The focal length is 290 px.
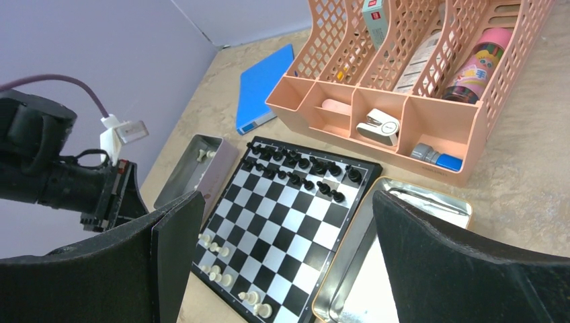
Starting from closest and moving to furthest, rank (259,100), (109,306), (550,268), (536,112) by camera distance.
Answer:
1. (550,268)
2. (109,306)
3. (536,112)
4. (259,100)

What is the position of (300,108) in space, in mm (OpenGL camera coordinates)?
(16, 92, -466)

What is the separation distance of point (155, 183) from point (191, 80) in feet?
1.157

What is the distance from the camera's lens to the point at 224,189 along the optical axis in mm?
575

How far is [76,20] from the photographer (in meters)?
0.669

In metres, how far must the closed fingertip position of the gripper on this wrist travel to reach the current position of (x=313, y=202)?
0.304

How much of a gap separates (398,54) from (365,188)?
0.755 ft

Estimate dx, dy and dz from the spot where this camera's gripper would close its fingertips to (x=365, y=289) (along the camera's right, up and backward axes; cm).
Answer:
(9.5, -13.8, -21.1)

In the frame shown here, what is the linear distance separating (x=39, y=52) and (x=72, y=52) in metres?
0.060

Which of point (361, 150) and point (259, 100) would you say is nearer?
point (361, 150)

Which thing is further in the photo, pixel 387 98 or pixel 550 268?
pixel 387 98

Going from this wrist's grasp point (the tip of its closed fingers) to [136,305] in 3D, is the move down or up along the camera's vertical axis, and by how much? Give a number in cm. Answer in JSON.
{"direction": "down", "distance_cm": 2.6}

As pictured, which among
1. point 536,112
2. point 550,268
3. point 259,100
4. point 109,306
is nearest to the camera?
point 550,268

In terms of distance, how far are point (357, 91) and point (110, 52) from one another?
2.162 ft

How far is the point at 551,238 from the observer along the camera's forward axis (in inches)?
11.53

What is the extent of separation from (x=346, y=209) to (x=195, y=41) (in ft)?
2.545

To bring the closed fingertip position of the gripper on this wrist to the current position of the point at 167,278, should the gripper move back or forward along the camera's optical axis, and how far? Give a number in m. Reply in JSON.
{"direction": "back", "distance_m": 0.043}

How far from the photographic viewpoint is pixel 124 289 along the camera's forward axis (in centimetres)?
7.9

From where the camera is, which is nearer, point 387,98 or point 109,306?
point 109,306

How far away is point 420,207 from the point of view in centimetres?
36.9

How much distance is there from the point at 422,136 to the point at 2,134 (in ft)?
1.634

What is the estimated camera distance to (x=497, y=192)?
0.338 metres

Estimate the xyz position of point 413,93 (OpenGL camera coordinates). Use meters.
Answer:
(0.154, 0.091, -0.365)

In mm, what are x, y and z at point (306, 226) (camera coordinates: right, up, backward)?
(23, -89, -436)

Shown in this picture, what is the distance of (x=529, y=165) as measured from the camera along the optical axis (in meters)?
0.333

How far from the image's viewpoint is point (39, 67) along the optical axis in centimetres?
62.5

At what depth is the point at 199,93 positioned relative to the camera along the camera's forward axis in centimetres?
86.8
